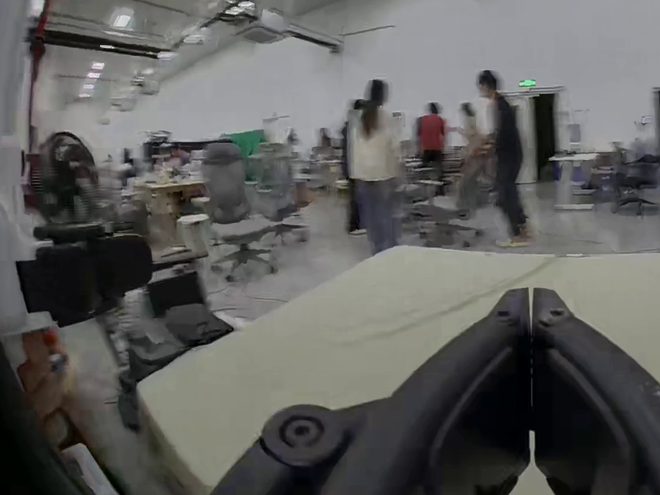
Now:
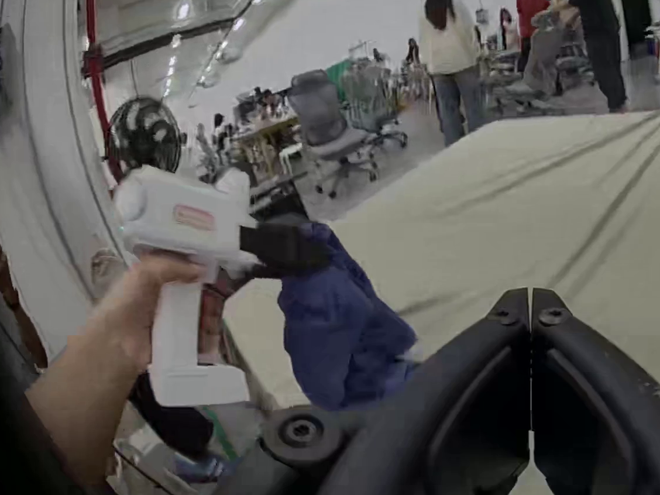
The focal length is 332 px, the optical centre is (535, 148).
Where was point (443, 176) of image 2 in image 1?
[351, 306]
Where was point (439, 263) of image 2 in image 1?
[357, 400]
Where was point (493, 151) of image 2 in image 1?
[400, 285]
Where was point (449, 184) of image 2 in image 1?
[358, 316]
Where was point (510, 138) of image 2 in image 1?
[416, 272]
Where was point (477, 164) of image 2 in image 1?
[384, 297]
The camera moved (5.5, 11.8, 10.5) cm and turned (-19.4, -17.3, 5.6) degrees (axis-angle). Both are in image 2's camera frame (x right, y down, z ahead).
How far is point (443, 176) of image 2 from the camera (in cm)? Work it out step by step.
Same point in image 1: (351, 306)
Lens distortion: too large to triangulate
Depth ≈ 113.6 cm
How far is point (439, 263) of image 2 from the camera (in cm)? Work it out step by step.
Same point in image 1: (357, 400)
Lens distortion: too large to triangulate
Depth ≈ 65.7 cm
